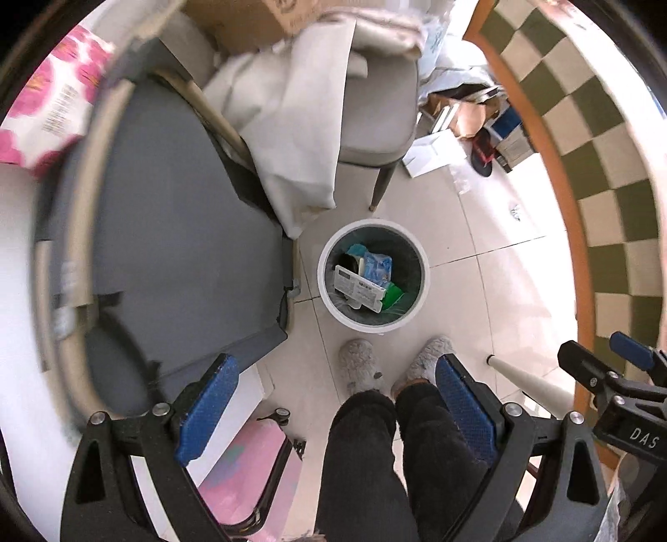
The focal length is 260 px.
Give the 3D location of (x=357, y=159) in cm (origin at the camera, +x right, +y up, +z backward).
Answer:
(4.0, 21.4, -42.3)

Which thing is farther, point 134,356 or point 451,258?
point 451,258

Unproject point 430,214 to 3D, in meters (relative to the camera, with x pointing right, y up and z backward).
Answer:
(0.334, 0.225, -0.835)

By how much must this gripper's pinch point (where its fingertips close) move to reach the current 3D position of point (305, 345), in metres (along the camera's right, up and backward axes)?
(-0.099, -0.184, -0.693)

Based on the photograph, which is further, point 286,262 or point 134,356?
point 286,262

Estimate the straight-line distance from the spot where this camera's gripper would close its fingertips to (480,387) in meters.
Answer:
0.076

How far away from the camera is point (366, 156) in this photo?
41.0 cm

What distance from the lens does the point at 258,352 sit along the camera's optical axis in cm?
49.7

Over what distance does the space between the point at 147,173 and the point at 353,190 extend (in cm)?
72.6

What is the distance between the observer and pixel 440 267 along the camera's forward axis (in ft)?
2.723

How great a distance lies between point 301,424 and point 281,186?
2.573 ft

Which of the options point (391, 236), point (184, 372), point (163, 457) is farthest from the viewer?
point (391, 236)

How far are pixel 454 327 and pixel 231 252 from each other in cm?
75.7

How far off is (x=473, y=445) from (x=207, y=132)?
44.1cm

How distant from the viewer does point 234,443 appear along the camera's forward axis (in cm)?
54.9

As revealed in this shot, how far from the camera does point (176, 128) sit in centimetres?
22.7

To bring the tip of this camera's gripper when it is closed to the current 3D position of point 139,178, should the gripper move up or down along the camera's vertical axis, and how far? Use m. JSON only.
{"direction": "up", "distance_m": 0.137}

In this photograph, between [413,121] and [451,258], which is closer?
[413,121]

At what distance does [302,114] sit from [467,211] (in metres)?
0.738

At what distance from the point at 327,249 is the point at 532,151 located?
0.821 m

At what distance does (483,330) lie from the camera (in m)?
0.817

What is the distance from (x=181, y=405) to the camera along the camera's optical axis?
0.069m

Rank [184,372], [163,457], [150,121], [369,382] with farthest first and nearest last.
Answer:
[369,382], [184,372], [150,121], [163,457]

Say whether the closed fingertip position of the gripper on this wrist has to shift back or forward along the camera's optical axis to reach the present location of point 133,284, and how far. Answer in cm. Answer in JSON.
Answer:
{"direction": "forward", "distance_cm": 6.7}

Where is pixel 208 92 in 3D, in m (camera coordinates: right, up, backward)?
(-0.216, 0.318, -0.307)

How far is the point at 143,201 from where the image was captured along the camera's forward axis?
0.659ft

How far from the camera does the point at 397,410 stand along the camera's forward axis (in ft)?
2.163
